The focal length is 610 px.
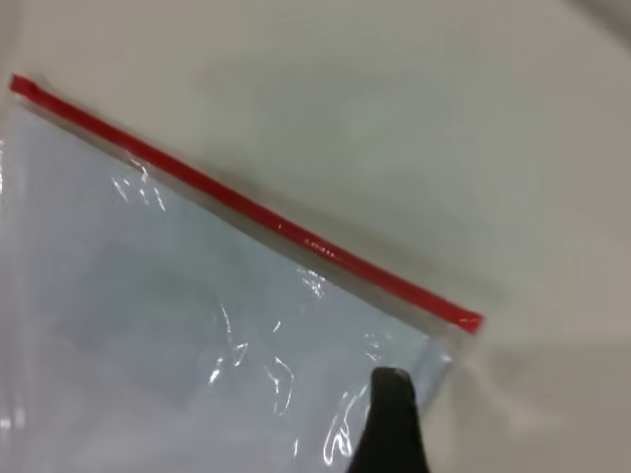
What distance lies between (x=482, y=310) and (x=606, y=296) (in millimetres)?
59

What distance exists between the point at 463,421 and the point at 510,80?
18.0 centimetres

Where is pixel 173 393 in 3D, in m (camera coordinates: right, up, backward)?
(-0.078, -0.086, -0.334)

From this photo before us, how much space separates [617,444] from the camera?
0.290 m

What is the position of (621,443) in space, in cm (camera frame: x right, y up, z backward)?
(14.4, -9.8, -29.0)

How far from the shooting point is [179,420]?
1.083ft

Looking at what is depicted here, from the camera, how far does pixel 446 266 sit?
318 mm

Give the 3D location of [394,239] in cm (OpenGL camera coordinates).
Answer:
(4.2, -0.1, -32.5)

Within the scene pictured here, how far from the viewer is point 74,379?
346 mm

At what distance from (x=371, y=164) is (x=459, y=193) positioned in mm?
50

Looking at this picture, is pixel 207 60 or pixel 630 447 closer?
pixel 630 447

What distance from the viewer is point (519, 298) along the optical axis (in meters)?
0.309

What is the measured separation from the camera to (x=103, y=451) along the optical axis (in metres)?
0.335

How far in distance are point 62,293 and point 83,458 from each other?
0.308 feet

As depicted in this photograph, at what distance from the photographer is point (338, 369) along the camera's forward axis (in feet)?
1.047

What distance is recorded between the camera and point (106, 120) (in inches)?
14.74

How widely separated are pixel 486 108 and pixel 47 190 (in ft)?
0.855

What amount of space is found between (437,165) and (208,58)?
15.2cm

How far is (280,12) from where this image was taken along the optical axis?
14.29 inches
